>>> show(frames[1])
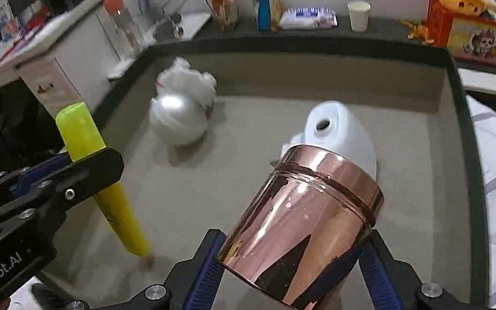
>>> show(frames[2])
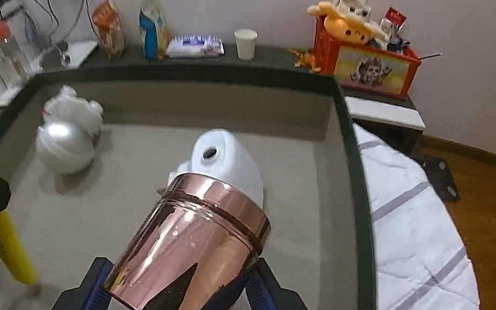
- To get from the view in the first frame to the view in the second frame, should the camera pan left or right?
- right
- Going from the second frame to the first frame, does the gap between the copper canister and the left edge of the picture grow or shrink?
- grow
